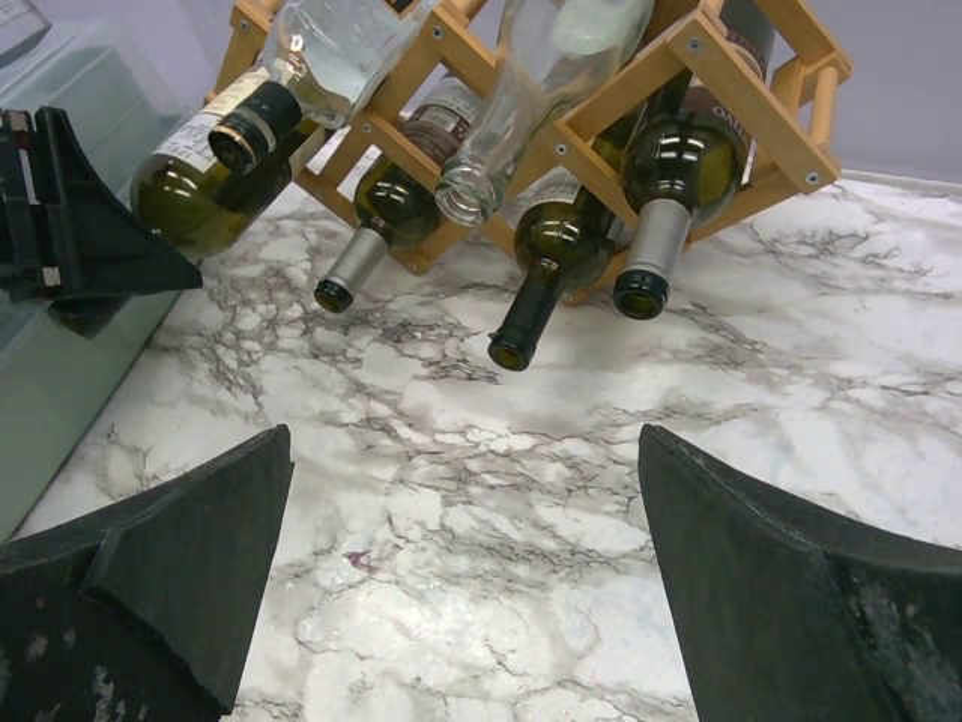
[request] Looking at this photo directly, which side of the picture is the wooden wine rack located at (797, 164) on, right or left?
[reply] right
[request] Should the operator aim the camera further right or left to frame the wooden wine rack located at (797, 164) in the middle?
[reply] right
